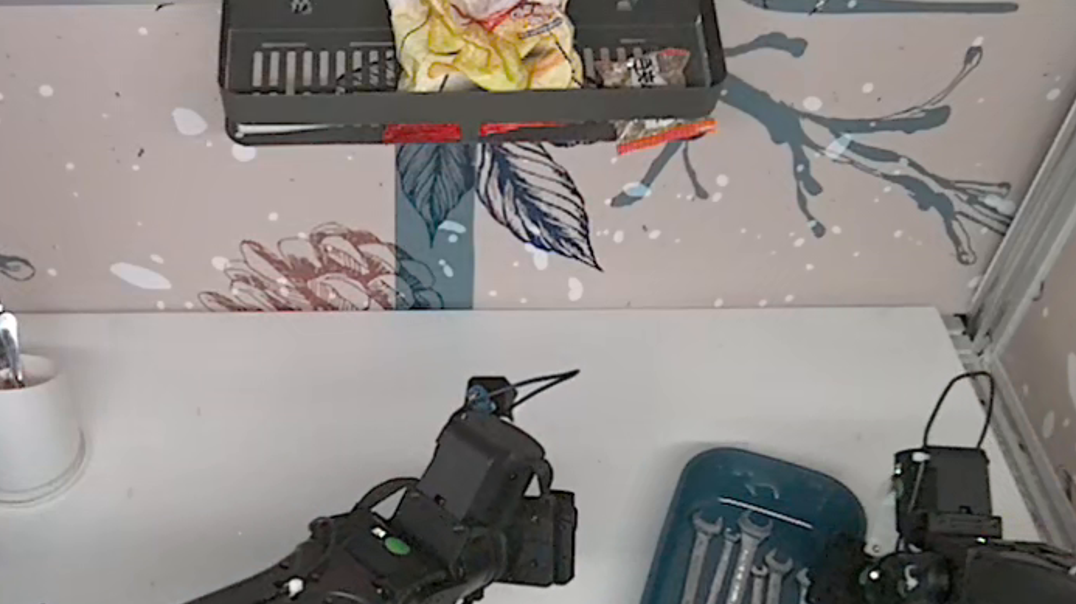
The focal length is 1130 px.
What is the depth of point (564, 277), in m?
1.249
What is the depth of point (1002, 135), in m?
1.128
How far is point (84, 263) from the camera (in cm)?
123.1
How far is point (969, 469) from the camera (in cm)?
78.9
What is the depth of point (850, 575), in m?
0.895
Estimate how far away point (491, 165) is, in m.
1.151
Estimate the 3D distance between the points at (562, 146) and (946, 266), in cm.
46.8
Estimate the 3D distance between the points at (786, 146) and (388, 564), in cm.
72.5
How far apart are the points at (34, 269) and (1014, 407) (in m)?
1.076
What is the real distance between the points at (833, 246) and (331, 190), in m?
0.547
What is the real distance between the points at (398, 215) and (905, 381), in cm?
56.4
